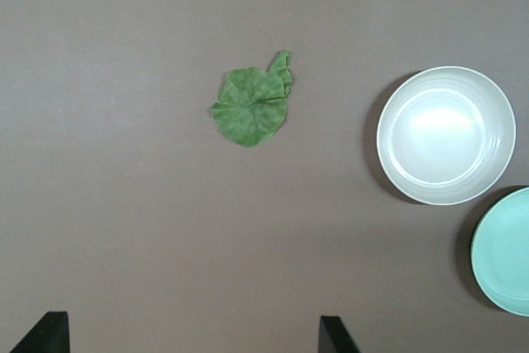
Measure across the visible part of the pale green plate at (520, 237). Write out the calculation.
Physical span ≈ 18.9 cm
Edge pixels: (519, 190), (519, 314)
Apparent span = 314 − 190 = 124 px
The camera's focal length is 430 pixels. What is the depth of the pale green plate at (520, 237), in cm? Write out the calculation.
Distance = focal length × physical span / apparent span = 430 × 18.9 / 124 = 65.5 cm
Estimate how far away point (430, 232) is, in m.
0.64
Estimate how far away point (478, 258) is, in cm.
63.1
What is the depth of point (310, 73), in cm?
61.9
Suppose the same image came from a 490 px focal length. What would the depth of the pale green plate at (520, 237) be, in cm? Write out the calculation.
Distance = focal length × physical span / apparent span = 490 × 18.9 / 124 = 74.7 cm
